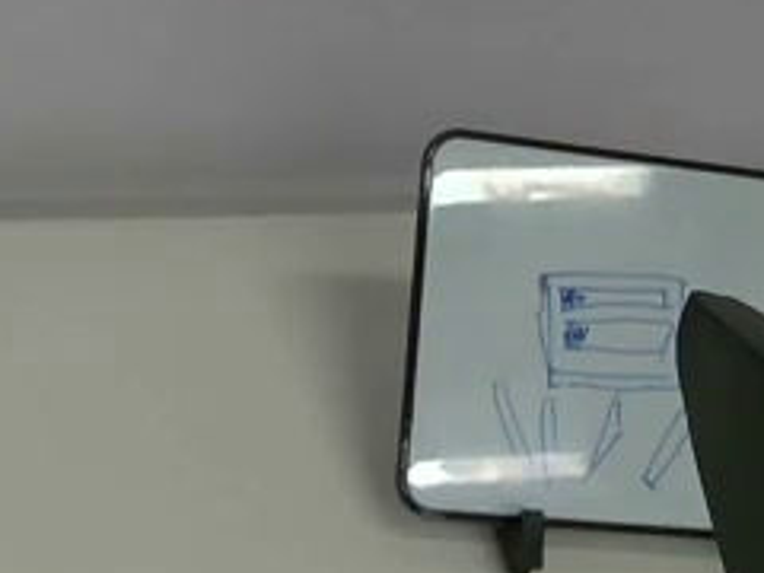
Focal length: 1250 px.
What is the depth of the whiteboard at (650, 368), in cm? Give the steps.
Physical size ≈ 20.4 cm
Edge pixels: (638, 527), (668, 159)
Size in the image = √((668 − 638)² + (527 − 159)²) = 369 px
Distance = focal length × physical size / size in the image = 1250 × 20.4 / 369 = 69.1 cm
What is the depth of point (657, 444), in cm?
68.5
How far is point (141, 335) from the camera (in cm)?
73.3
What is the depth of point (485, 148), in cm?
68.7
